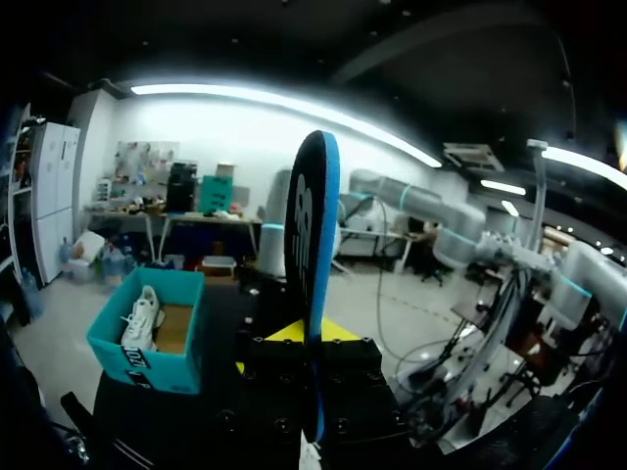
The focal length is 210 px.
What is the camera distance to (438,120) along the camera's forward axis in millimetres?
2927

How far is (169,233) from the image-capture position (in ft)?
7.515

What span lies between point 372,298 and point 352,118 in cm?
266.2

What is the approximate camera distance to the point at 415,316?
91.26 inches

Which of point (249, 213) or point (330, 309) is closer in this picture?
point (330, 309)

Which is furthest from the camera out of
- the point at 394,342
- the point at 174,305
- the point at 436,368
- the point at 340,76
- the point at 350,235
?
the point at 350,235

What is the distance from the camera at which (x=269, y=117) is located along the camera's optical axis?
8.960 feet

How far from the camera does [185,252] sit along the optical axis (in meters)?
2.387

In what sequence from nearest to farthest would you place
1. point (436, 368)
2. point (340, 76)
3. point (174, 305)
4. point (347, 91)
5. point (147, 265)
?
point (174, 305) < point (436, 368) < point (147, 265) < point (340, 76) < point (347, 91)

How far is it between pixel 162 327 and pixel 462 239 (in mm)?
944

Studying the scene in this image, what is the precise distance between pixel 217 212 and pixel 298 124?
72.40 inches

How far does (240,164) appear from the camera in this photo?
2773mm

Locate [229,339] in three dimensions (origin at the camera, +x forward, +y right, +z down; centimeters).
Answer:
(58.2, -27.7, 32.4)

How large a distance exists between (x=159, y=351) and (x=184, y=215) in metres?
2.120

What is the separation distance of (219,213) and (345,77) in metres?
2.517

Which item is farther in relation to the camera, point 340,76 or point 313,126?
point 313,126

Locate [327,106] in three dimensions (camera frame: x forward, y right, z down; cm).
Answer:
(259.8, 19.5, -198.0)

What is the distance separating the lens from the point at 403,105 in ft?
9.730

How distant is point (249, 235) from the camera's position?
2.863 m

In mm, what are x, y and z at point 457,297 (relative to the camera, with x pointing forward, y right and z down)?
(3045, 2614, 1046)

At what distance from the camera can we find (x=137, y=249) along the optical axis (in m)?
2.129

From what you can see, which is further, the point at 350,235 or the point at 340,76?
the point at 350,235

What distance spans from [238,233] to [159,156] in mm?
1753
